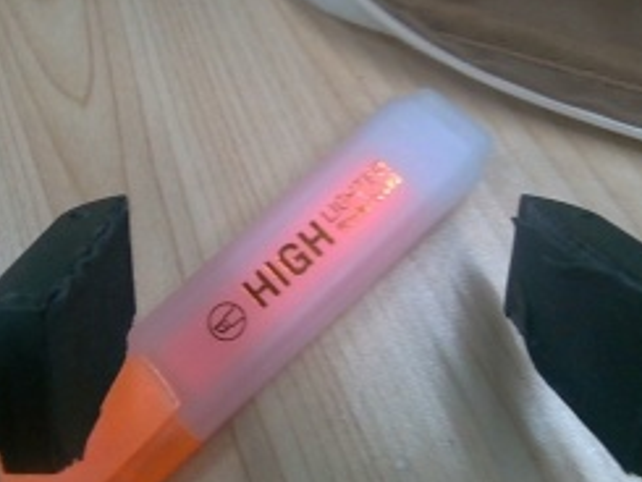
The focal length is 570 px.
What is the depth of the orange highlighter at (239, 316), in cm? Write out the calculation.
Actual span ≈ 2.4 cm
Opposite edges: (198, 273), (284, 364)
Apparent span = √((284 − 198)² + (364 − 273)²) = 125 px
Depth = focal length × actual span ÷ apparent span = 570 × 2.4 ÷ 125 = 10.9 cm
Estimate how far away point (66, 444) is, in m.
0.068
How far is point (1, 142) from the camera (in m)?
0.142
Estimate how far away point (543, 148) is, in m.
0.127
